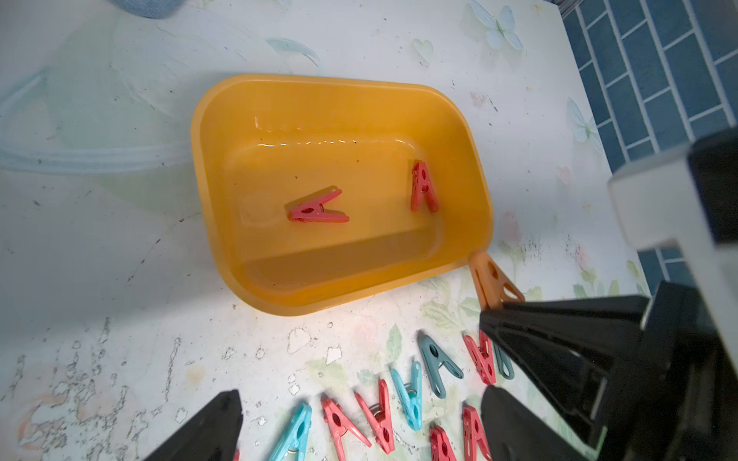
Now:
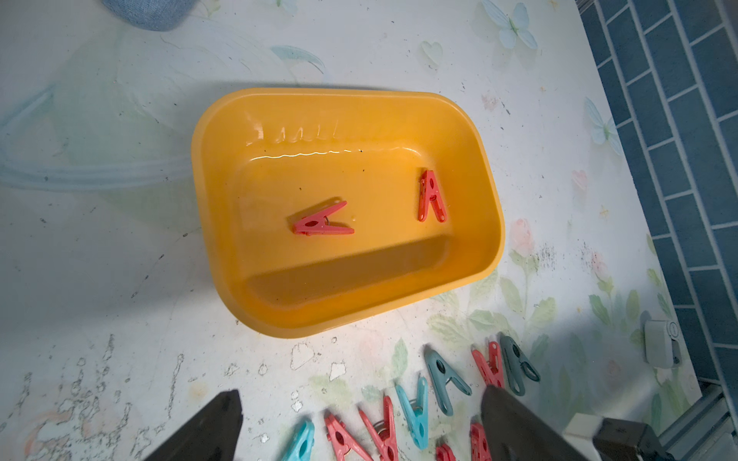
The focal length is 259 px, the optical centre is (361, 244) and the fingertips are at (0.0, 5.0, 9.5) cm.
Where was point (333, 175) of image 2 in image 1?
[329, 165]
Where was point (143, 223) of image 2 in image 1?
[140, 208]
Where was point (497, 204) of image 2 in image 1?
[487, 194]
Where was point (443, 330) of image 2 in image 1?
[435, 317]
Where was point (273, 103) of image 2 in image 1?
[269, 90]
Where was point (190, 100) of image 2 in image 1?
[185, 88]
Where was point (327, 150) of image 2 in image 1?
[322, 140]
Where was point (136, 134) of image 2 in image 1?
[132, 120]
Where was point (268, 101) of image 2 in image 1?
[264, 87]
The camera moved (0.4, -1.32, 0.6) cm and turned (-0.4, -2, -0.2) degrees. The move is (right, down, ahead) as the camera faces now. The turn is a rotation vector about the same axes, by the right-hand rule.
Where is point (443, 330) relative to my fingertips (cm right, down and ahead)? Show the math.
In image 1: (435, 317)
Lens distortion: small
Corrected for the turn = (435, 317) rotated by (0.4, 2, 0.2) degrees = (444, 316)
Parallax in y = 316 − 330 = -14 px
Pixels from centre = 316 − 244 = 72 px
Depth = (focal length × move down − pixels from centre × move ahead) ÷ parallax = (259 × (-1.32) − 72 × 0.6) ÷ (-14) = (-341.88 − 43.2) ÷ (-14) = -385.08 ÷ (-14) = 27.5 cm
Right of the camera ≈ 8.7 cm
Down from the camera ≈ 8.6 cm
Offset = (right, down, depth) − fingertips = (8.7, 8.6, 27.5) − (0.0, 5.0, 9.5) = (8.7, 3.6, 18.0) cm
Would closing now pinch that exact spot? no
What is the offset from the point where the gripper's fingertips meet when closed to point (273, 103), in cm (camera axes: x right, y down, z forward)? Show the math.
In image 1: (269, 90)
Lens distortion: small, but non-square pixels can throw off triangulation
Estimated depth ≈ 19.4 cm
Right of the camera ≈ -6.6 cm
Down from the camera ≈ -10.0 cm
Offset = (right, down, depth) − fingertips = (-6.6, -10.0, 19.4) − (0.0, 5.0, 9.5) = (-6.6, -15.0, 9.9) cm
Would closing now pinch that exact spot? no
